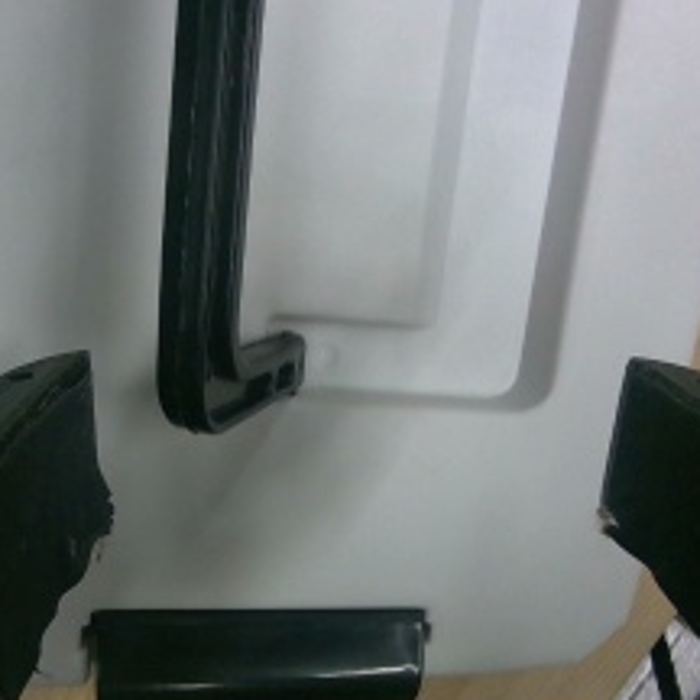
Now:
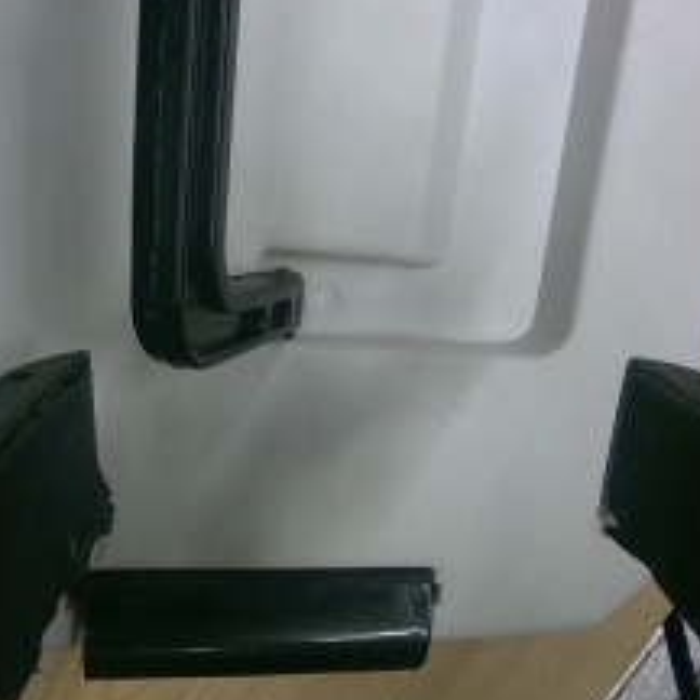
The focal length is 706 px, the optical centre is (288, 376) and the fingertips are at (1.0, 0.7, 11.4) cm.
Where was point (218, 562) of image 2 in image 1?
[223, 603]
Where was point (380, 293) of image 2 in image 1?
[376, 354]
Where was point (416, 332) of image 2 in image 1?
[409, 388]
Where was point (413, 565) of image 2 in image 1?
[406, 605]
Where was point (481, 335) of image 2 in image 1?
[470, 390]
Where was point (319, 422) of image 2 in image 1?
[318, 473]
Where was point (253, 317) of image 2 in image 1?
[260, 382]
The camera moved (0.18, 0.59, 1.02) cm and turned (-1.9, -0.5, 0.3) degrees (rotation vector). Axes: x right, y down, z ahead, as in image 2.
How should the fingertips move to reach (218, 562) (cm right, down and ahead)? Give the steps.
Same point in image 1: (223, 603)
Lens distortion: small
Without the rotation = (223, 603) rotated by (1.9, 0.5, -0.3) degrees = (231, 578)
Shift in y = 578 - 562 = 16 px
Pixels from centre = 578 - 376 = 202 px
Depth = (focal length * move down - pixels from centre * move ahead) / shift = (706 * 0.59 - 202 * 1.02) / 16 = (416.54 - 206.04) / 16 = 210.5 / 16 = 13.2 cm
Right of the camera = (x - centre x) * depth / focal length = (218 - 288) * 13.2 / 706 = -1.3 cm
Down from the camera = (y - centre y) * depth / focal length = (562 - 376) * 13.2 / 706 = 3.5 cm
Offset = (right, down, depth) - fingertips = (-1.3, 3.5, 13.2) - (1.0, 0.7, 11.4) = (-2.3, 2.8, 1.8) cm
Between the fingers? no
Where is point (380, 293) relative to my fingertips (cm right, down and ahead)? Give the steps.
Same point in image 1: (376, 354)
Lens distortion: small
Without the rotation = (376, 354) rotated by (1.9, 0.5, -0.3) degrees = (382, 330)
Shift in y = 330 - 293 = 37 px
Pixels from centre = 330 - 376 = -46 px
Depth = (focal length * move down - pixels from centre * move ahead) / shift = (706 * 0.59 - (-46) * 1.02) / 37 = (416.54 - (-46.92)) / 37 = 463.46 / 37 = 12.5 cm
Right of the camera = (x - centre x) * depth / focal length = (380 - 288) * 12.5 / 706 = 1.6 cm
Down from the camera = (y - centre y) * depth / focal length = (293 - 376) * 12.5 / 706 = -1.5 cm
Offset = (right, down, depth) - fingertips = (1.6, -1.5, 12.5) - (1.0, 0.7, 11.4) = (0.6, -2.2, 1.1) cm
Between the fingers? no
